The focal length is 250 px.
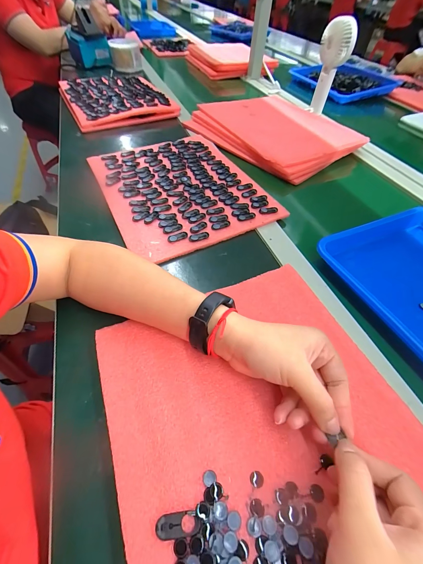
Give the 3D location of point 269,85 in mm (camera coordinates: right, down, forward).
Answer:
(207, -702, 902)

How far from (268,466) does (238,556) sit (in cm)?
5.9

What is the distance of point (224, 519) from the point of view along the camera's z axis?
18.8 centimetres

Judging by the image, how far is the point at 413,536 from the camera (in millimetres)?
144

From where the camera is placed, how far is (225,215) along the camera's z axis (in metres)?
0.417

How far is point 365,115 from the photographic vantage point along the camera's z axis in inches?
35.40

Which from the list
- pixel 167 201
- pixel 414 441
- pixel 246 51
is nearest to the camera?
pixel 414 441

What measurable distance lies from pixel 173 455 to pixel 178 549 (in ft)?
0.184

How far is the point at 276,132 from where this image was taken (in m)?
0.582

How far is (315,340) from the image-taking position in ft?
0.716

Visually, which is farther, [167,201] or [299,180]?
[299,180]

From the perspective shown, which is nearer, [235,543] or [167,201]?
[235,543]

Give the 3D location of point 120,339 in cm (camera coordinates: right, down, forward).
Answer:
(-10.0, 6.4, 27.9)

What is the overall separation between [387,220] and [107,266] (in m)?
0.423

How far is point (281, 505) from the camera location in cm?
19.7

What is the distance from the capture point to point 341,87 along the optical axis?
0.876m

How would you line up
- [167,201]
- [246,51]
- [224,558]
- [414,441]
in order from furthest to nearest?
1. [246,51]
2. [167,201]
3. [414,441]
4. [224,558]

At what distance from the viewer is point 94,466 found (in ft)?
0.704

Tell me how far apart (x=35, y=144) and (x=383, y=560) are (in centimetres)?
203.1

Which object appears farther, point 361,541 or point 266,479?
point 266,479

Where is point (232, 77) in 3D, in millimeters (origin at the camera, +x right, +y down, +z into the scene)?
(81, -787, 968)

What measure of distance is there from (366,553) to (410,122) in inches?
39.85
